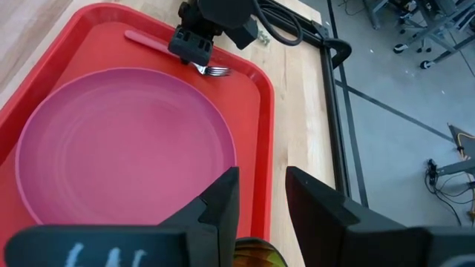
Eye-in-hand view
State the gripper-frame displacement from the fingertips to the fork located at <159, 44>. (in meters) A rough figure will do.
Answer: Left 0.15m, up 0.06m, forward 0.34m
